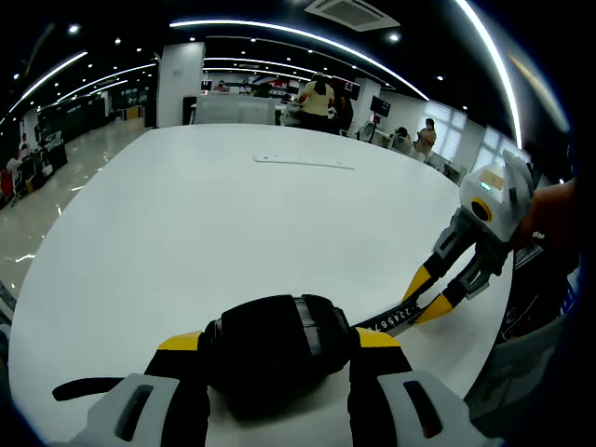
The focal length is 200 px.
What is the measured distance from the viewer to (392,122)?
5361mm

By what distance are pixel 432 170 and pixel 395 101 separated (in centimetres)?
657.8

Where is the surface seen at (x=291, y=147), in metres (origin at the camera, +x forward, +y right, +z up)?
(0.581, 0.011, 0.281)

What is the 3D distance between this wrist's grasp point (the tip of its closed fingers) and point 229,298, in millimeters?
82

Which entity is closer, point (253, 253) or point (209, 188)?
point (253, 253)

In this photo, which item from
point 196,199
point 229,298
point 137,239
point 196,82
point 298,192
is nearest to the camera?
point 229,298

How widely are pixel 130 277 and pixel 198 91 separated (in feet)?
20.218

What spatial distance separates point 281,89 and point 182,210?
22.272ft

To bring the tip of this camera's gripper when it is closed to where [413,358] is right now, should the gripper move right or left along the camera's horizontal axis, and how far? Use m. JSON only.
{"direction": "right", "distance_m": 0.125}

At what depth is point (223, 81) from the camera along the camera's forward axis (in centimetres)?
455.2

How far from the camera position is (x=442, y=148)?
13.127ft

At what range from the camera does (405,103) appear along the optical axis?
4.721 m

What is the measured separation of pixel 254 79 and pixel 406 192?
22.446 feet

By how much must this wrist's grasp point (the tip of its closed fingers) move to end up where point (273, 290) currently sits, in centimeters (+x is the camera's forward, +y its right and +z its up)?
(7.4, -1.8, 0.6)

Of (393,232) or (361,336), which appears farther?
(393,232)

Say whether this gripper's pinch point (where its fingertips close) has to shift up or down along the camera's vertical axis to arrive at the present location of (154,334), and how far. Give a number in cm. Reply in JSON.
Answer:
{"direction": "down", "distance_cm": 2.6}

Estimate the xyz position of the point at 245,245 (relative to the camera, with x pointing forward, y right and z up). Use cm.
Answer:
(22.9, -5.0, -1.0)

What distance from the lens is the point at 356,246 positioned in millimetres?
261

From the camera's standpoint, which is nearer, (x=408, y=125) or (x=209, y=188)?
(x=209, y=188)

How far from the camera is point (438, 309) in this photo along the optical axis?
154 mm

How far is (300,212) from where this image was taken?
0.300 meters

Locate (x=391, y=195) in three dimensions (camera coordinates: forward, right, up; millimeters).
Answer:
(437, 259, 104)

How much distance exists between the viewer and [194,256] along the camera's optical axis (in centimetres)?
20.2

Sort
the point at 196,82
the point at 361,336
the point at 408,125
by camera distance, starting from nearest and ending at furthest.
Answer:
1. the point at 361,336
2. the point at 196,82
3. the point at 408,125

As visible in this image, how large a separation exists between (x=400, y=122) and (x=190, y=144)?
710.9 centimetres

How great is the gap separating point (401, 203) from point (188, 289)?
0.462 metres

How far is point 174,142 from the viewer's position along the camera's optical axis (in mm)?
523
